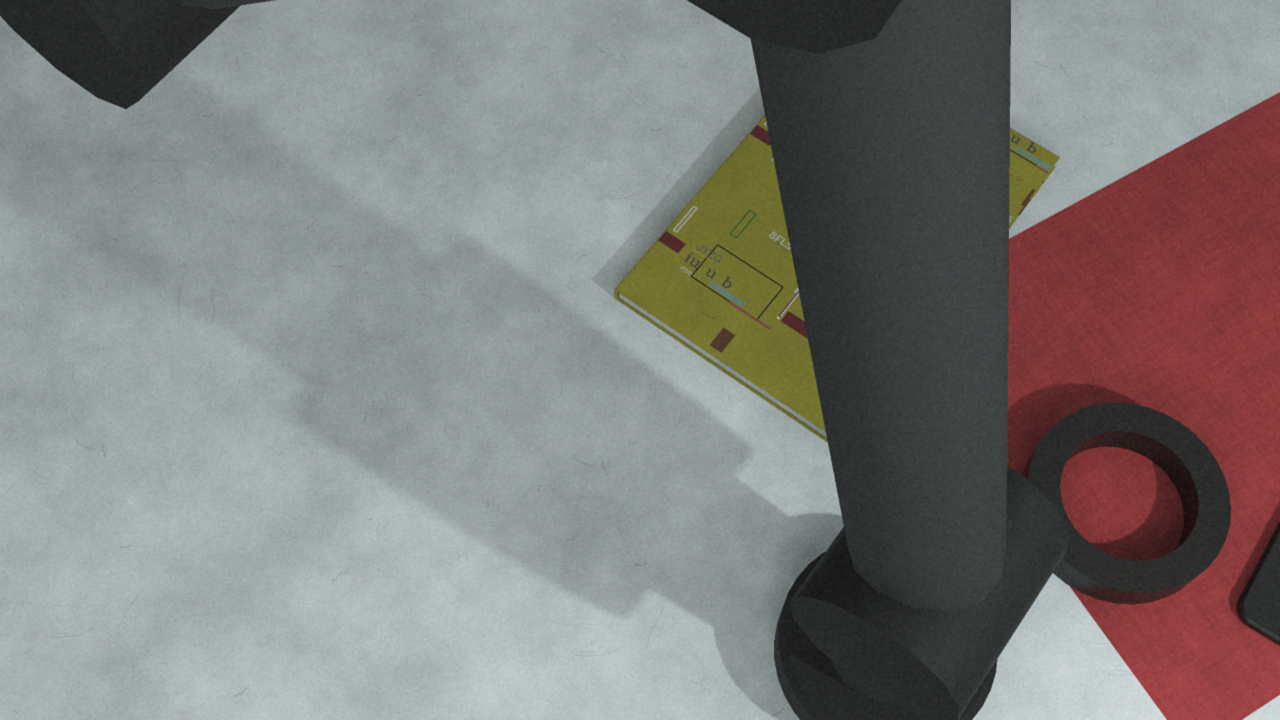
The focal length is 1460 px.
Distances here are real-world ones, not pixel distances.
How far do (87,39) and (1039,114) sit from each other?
65.0 centimetres

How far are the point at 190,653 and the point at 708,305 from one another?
0.352 meters

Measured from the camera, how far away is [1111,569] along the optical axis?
79.2 cm

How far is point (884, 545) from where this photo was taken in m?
0.573

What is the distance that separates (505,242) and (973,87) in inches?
22.10

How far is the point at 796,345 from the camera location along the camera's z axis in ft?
2.826

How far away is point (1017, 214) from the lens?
0.900 m

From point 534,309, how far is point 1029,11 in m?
0.395

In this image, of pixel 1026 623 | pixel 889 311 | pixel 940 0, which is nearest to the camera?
pixel 940 0

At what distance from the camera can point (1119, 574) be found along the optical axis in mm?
791

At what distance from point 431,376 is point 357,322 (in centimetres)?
5.9

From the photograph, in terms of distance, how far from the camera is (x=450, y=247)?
902mm

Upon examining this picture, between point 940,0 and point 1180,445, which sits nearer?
point 940,0

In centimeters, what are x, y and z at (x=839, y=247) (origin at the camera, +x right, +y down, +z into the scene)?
(5.7, -3.2, 41.7)

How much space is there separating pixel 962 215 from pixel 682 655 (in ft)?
1.458

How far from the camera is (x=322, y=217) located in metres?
0.911

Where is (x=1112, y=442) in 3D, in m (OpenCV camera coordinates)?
(0.272, 0.047, 0.842)

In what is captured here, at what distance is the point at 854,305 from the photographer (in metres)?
0.439

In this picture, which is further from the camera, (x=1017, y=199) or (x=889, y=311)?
(x=1017, y=199)

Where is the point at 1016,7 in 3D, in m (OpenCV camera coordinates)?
(0.253, -0.236, 0.982)

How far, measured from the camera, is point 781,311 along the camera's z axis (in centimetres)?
87.1

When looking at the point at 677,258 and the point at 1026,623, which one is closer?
the point at 1026,623

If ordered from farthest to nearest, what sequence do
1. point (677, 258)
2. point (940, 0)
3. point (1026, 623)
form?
point (677, 258)
point (1026, 623)
point (940, 0)
